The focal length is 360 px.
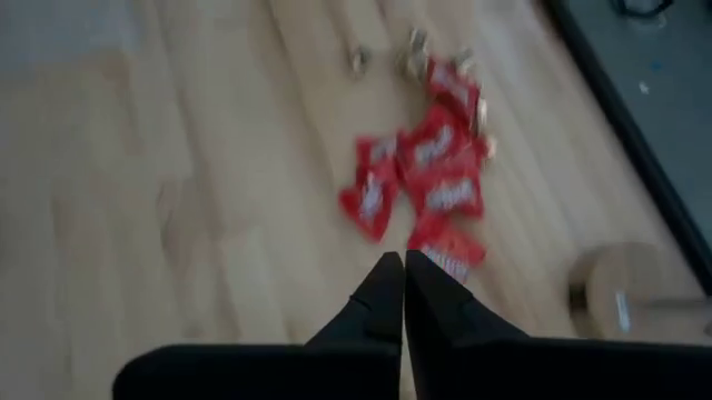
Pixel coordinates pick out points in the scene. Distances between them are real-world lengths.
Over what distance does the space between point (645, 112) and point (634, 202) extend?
5.114 feet

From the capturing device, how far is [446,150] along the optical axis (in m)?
0.402

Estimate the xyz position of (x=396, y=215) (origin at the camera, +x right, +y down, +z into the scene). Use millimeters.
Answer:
(42, 14, 406)

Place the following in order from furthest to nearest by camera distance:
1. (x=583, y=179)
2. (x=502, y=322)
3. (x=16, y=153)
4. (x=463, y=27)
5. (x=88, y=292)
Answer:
(x=463, y=27) > (x=583, y=179) > (x=16, y=153) > (x=88, y=292) > (x=502, y=322)

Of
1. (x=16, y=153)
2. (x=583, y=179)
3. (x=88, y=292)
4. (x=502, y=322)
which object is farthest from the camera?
(x=583, y=179)

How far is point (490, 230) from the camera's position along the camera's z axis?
1.369 ft

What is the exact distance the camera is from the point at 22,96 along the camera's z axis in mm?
383

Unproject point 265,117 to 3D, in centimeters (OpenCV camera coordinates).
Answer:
(-10.8, -9.8, 41.7)

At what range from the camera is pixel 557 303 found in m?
0.404

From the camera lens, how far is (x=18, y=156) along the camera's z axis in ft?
1.197

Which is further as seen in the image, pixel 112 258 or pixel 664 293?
pixel 664 293

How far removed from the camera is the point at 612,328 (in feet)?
1.217

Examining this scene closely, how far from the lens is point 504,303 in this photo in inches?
15.54

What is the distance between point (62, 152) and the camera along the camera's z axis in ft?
1.220

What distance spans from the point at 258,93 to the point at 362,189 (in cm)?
16.9

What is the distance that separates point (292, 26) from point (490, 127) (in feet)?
0.928

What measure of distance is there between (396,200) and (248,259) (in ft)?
0.561

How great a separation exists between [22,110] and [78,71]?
0.068 m

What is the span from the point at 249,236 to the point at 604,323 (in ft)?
1.241

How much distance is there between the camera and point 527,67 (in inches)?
19.55

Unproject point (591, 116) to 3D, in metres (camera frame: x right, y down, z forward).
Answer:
(0.316, -0.117, 0.489)

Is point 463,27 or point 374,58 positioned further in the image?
point 463,27

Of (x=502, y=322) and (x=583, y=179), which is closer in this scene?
(x=502, y=322)
